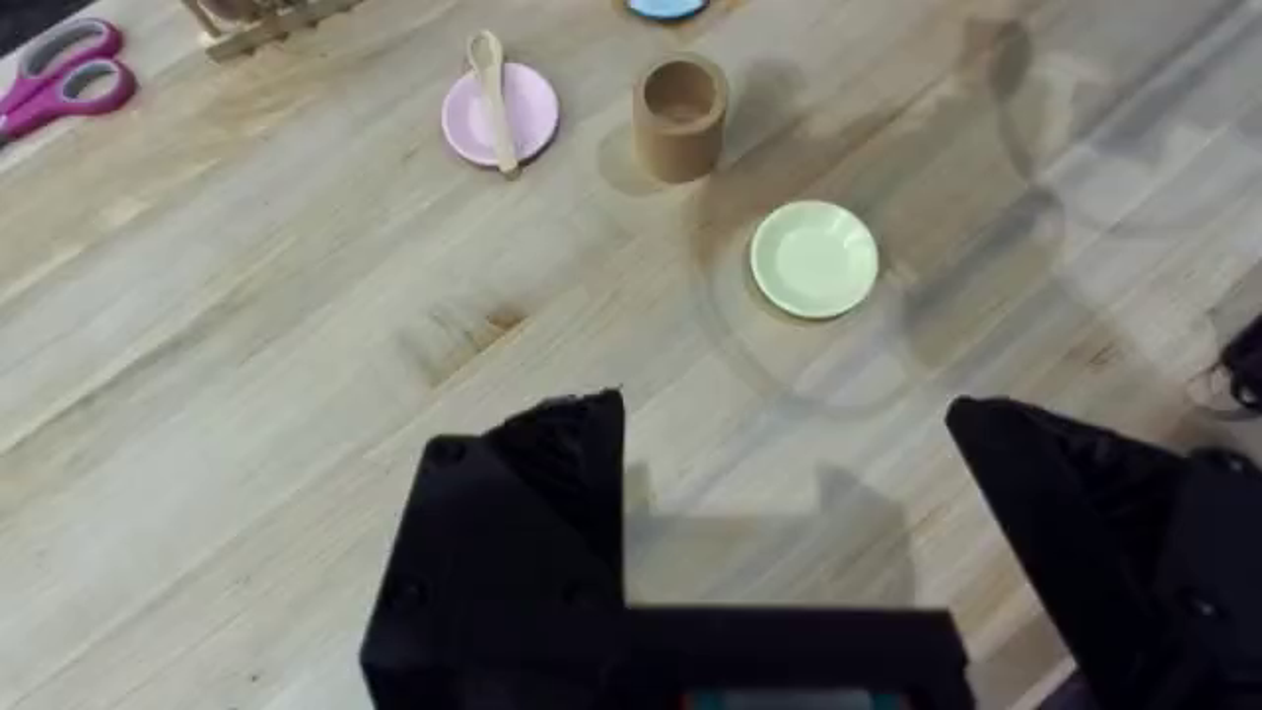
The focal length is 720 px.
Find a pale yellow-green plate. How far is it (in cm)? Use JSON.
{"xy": [813, 257], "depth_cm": 46.1}
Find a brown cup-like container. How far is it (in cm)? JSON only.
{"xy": [679, 119], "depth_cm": 46.6}
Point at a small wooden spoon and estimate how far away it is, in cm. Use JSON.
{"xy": [497, 109], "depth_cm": 48.9}
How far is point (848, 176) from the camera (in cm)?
47.9
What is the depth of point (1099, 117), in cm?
48.6
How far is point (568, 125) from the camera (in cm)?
49.6
